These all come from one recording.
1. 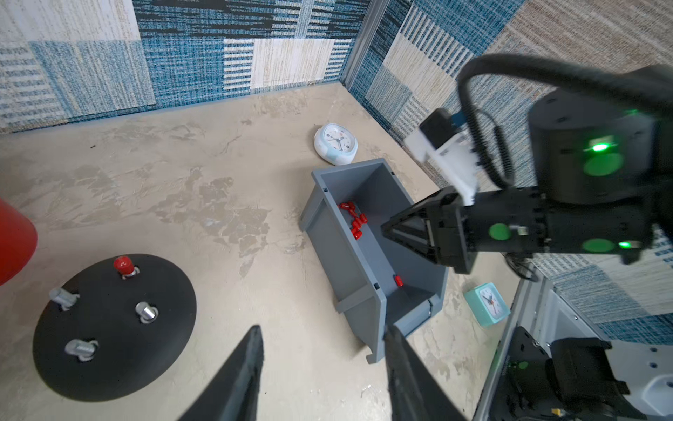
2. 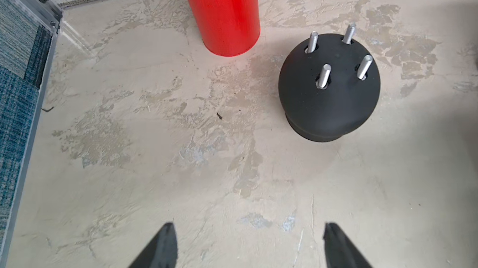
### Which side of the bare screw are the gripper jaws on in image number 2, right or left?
Left.

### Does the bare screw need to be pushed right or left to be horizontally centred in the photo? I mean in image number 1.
Right.

